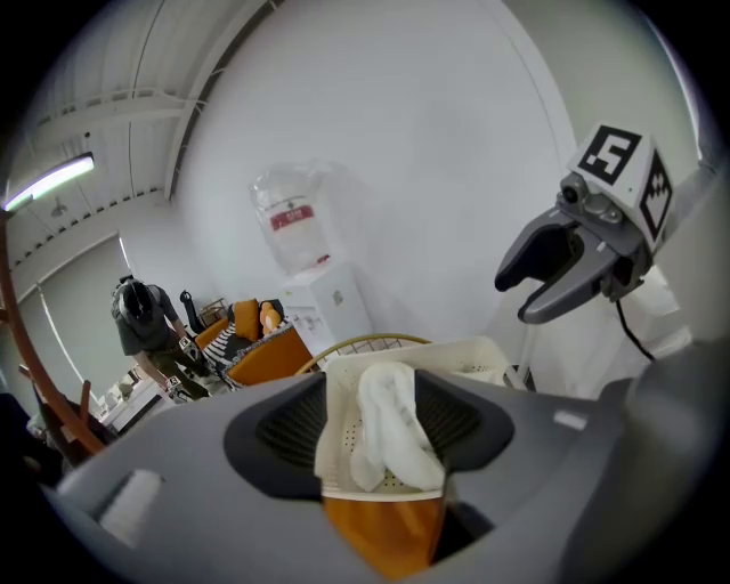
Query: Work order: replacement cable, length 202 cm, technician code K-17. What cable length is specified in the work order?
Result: The work order specifies a cable length of 202 cm.
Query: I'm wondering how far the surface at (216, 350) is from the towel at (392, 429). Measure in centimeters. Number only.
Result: 211.4
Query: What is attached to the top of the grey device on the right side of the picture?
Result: A white block bearing black-and-white square markers
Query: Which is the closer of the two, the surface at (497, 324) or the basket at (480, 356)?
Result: basket at (480, 356)
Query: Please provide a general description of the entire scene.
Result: A dark-jawed gripper in the foreground is positioned over a white perforated basket containing a white cloth item, while a second grey gripper is visible on the right. Behind them are a white wall, a white dispenser topped with a plastic-covered bottle, and orange seating. A person wearing dark headgear stands on the left.
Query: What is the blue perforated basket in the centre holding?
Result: The basket is white; it holds a white cloth item.
